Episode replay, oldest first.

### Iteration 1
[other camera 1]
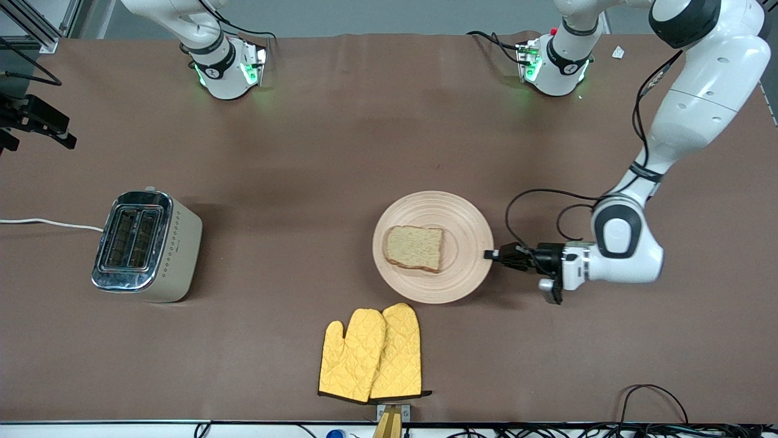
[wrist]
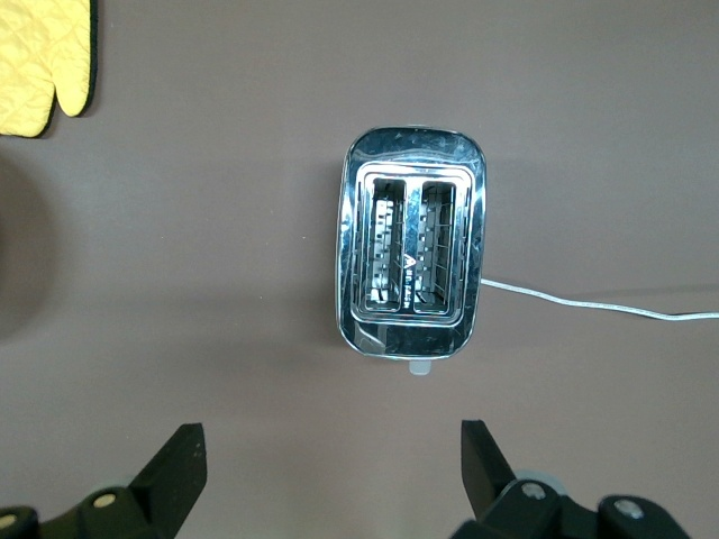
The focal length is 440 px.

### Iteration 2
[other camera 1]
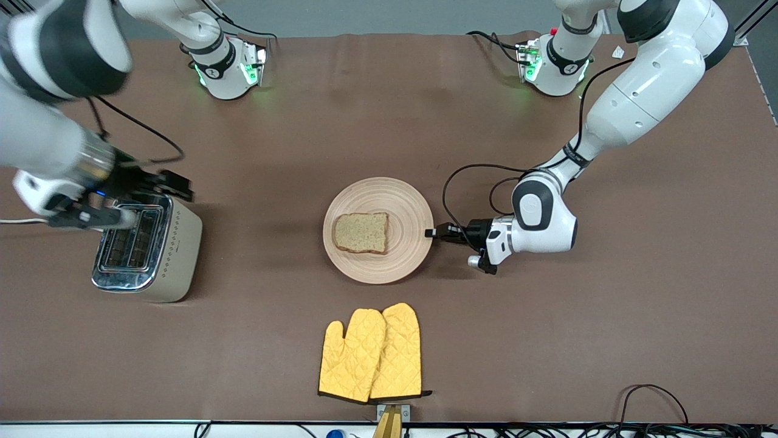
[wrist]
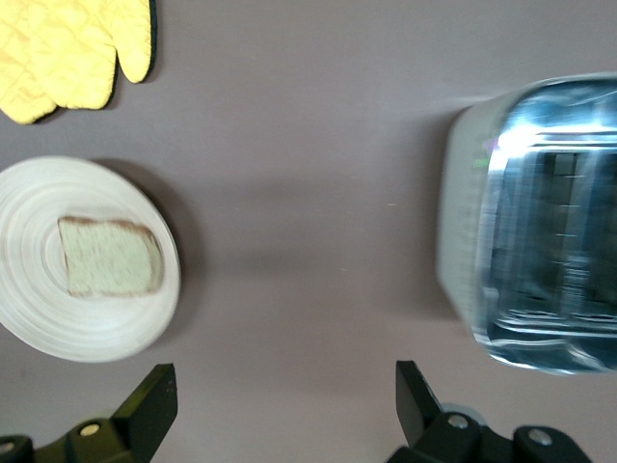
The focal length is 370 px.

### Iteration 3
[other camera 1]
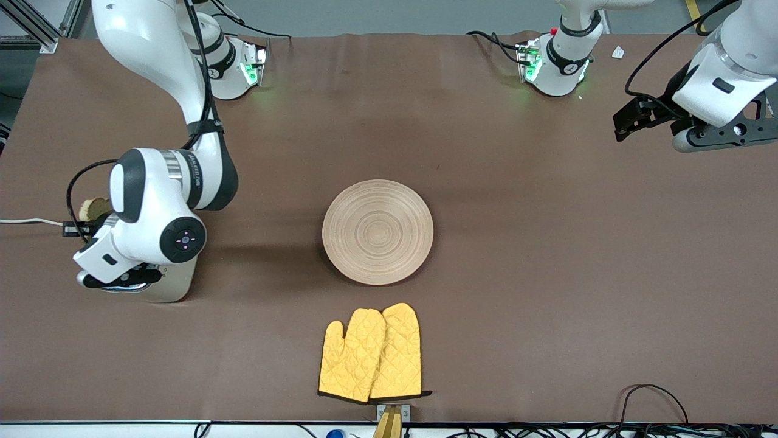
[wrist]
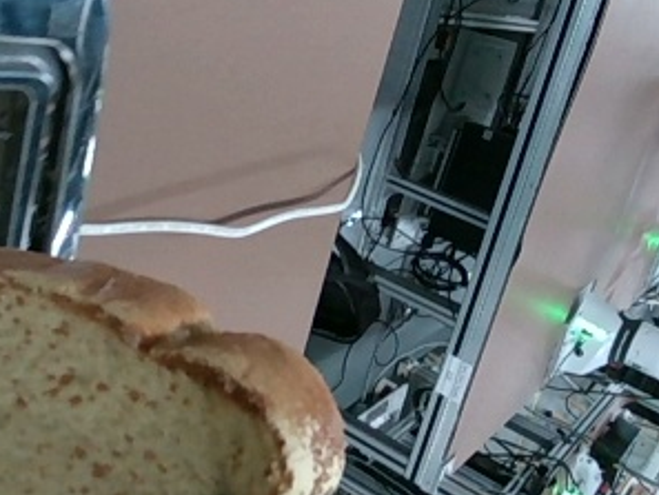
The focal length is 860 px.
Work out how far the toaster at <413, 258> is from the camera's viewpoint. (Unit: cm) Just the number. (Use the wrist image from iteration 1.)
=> 46.6
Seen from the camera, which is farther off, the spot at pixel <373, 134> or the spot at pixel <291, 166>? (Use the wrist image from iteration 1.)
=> spot at pixel <291, 166>
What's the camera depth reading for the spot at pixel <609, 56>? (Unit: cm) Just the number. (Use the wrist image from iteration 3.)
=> 127.1
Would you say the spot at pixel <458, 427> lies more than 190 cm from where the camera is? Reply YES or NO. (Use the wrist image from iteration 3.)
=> NO.
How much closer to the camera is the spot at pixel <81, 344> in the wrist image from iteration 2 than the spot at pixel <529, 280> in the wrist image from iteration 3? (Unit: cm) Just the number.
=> 81.1
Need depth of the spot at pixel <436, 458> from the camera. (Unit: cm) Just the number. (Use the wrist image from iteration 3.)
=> 139.3
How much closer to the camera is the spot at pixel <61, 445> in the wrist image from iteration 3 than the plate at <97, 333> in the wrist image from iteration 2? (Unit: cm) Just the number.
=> 39.7
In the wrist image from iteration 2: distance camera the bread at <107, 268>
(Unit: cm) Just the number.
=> 53.6
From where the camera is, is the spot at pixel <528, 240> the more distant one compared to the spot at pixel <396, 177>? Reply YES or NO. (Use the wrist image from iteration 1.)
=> YES.
